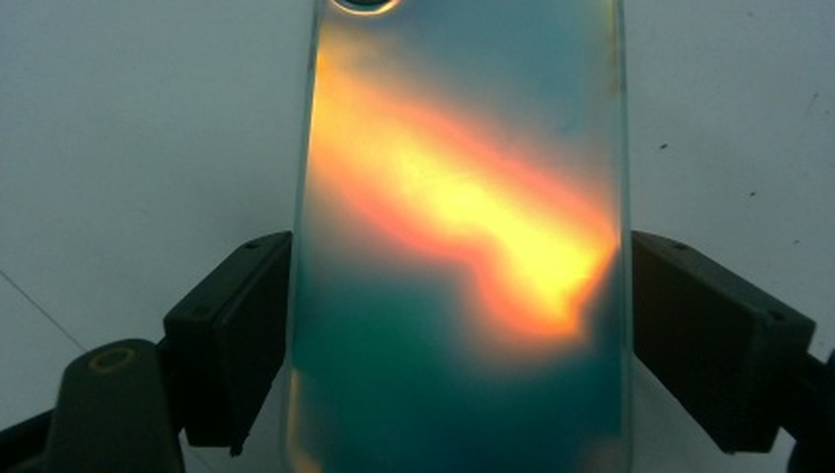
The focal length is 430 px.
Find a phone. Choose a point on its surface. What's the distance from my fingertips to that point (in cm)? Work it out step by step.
Where the fingertips would meet: pixel (450, 261), depth ~ 11.2 cm
Phone: pixel (457, 259), depth ~ 8.4 cm
Forward = object depth - fingertip depth = 8.4 - 11.2 = -2.8 cm
Right of the fingertips ~ -0.1 cm
Down from the fingertips ~ -0.2 cm
Distance = sqrt(forward**2 + right**2 + down**2) = sqrt((-2.8)**2 + (-0.1)**2 + (-0.2)**2) = 2.8 cm
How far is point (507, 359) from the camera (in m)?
0.080
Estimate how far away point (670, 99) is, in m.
0.108
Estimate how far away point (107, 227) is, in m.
0.109
